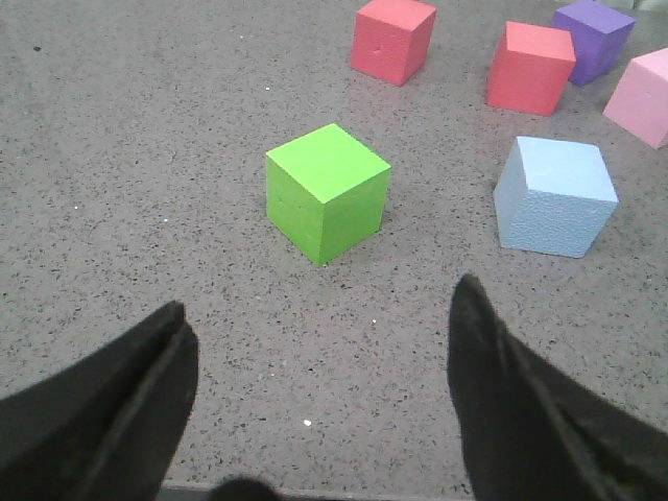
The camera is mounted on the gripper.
The purple cube at (599, 28) is staying where it is; to get the green cube at (328, 182) there, must it go farther from the camera or closer to it?
farther
To get to the purple cube at (599, 28), must the green cube at (328, 182) move right or left in the picture?
right
Which is it in the photo: is the purple cube at (599, 28) up or down from the green cube at (328, 182)?
up
If the gripper fingers can only open to 12 centimeters, is the green cube at (328, 182) narrow enough to fit between them? Yes or no?
yes
